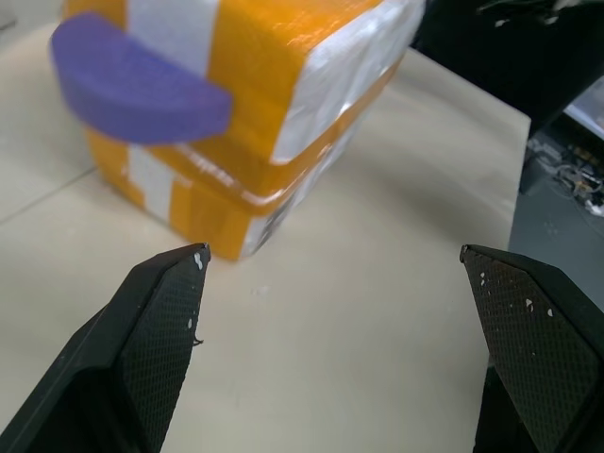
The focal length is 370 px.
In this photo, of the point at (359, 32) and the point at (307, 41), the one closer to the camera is the point at (307, 41).
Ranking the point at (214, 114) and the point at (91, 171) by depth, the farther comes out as the point at (91, 171).
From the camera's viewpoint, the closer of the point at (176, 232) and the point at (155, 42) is the point at (155, 42).
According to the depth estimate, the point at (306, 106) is 0.179 m from the camera.
